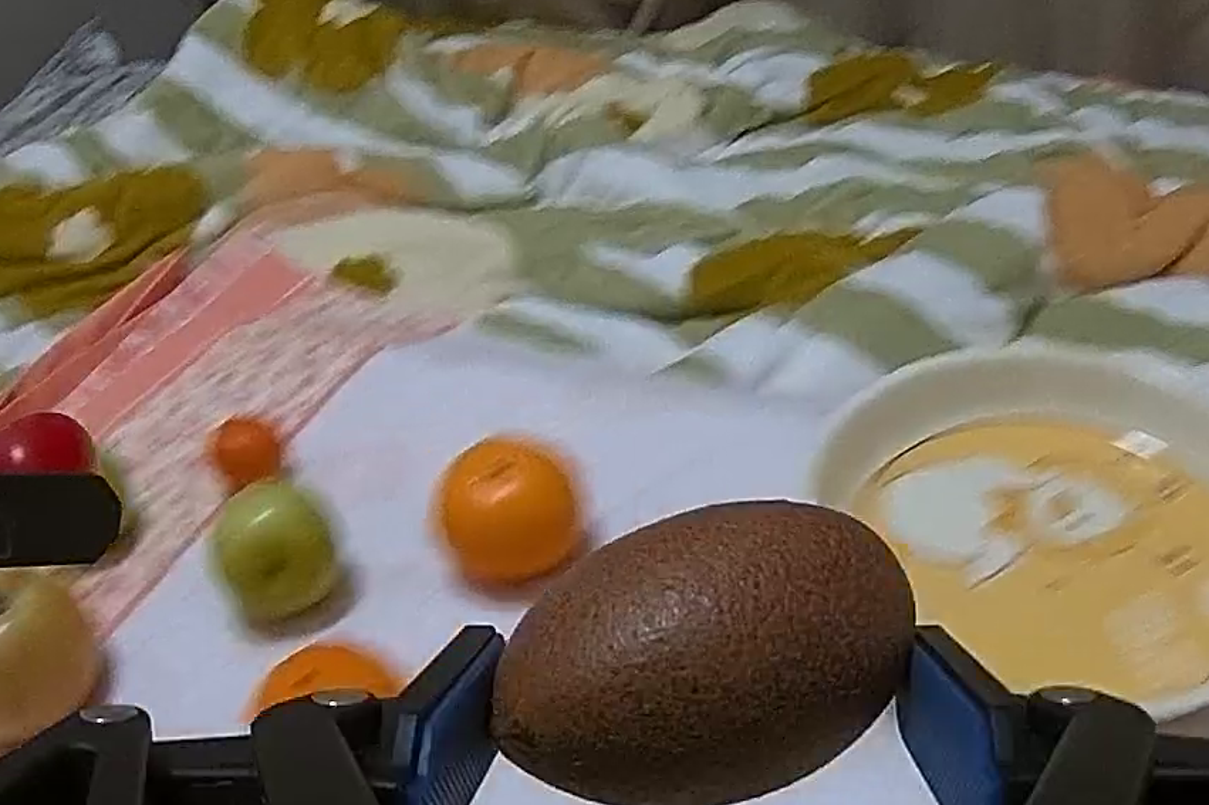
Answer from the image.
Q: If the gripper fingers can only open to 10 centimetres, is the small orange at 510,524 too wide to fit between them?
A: No
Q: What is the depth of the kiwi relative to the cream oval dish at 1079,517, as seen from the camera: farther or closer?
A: Closer
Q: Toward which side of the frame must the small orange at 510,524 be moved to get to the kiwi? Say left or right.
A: Right
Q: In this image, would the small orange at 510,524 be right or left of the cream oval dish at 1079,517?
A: Left
